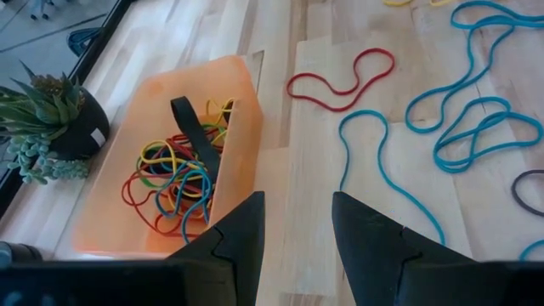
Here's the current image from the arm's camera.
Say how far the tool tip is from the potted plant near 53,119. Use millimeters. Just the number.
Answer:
324
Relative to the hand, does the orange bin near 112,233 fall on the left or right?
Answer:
left
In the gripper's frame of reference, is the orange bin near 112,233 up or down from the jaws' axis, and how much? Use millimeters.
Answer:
97 down
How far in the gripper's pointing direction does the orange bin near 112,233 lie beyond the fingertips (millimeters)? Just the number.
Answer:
114
